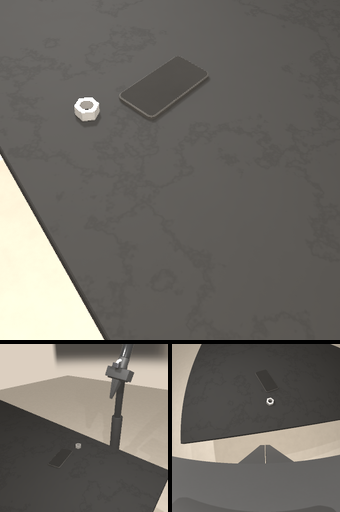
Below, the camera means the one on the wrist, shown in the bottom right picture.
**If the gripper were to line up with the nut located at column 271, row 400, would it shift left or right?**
right

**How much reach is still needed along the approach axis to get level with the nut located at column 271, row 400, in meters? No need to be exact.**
0.33 meters

